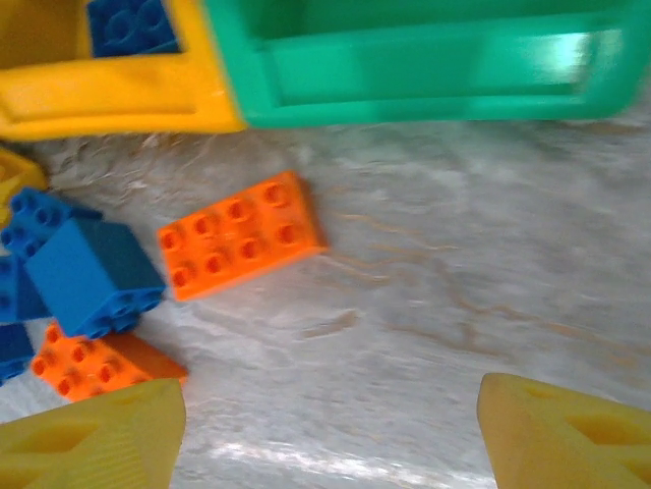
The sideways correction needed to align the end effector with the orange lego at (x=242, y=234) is 0.03 m left.
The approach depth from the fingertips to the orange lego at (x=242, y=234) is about 0.07 m.
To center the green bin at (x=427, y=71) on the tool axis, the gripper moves 0.03 m right and 0.07 m up.
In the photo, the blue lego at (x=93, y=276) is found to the left of the gripper.
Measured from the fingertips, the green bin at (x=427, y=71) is 0.09 m away.
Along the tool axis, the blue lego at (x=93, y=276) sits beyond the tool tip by 0.07 m.
